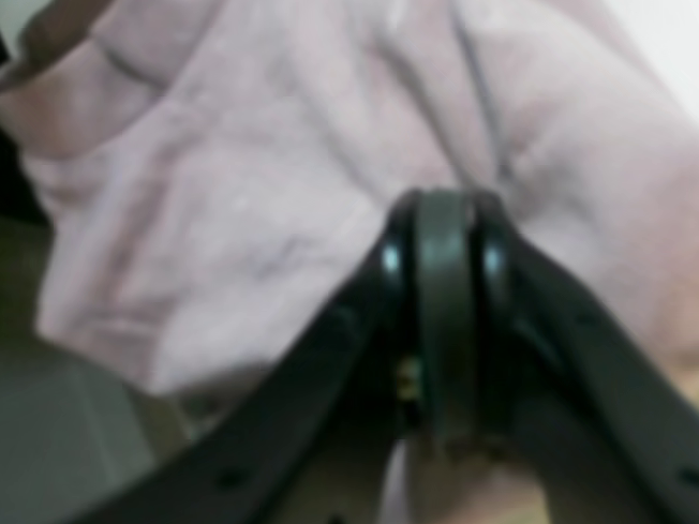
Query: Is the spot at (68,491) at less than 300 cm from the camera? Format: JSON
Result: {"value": true}
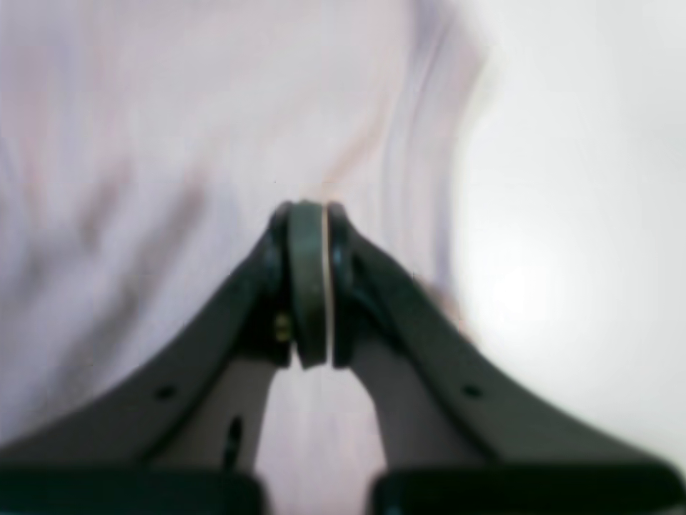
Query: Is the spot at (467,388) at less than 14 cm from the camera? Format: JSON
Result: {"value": true}
